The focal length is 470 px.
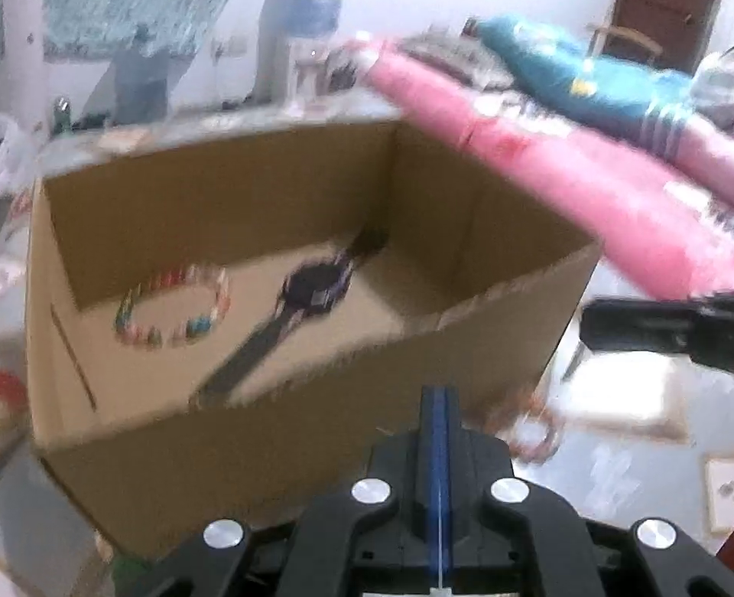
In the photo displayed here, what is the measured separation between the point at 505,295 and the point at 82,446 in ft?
0.605

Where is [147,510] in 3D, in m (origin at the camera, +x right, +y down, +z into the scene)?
(-0.092, 0.085, 0.162)

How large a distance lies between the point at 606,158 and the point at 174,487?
2.288 ft

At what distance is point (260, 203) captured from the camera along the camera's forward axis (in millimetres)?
361

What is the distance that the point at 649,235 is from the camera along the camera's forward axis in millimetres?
435

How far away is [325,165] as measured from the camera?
0.372 meters

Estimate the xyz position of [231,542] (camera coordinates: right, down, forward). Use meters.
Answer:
(-0.024, 0.040, 0.069)

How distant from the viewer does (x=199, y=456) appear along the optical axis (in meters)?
0.158

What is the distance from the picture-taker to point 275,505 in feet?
0.715

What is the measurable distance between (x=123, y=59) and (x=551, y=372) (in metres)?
2.189

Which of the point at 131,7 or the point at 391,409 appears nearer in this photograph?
the point at 391,409

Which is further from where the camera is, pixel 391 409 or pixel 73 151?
pixel 73 151

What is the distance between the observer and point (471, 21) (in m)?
1.382

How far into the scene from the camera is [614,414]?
0.289 m

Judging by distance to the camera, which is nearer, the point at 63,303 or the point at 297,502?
the point at 297,502

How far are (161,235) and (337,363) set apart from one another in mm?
226

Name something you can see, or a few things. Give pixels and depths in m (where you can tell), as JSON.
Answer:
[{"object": "dark wristwatch", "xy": [314, 286], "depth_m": 0.346}, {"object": "pink quilt", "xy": [589, 164], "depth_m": 0.573}, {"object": "open cardboard box", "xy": [496, 325], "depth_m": 0.225}, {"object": "water dispenser", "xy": [303, 25]}, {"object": "mat", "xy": [610, 464], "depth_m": 0.259}]

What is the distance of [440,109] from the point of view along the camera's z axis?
2.299 ft
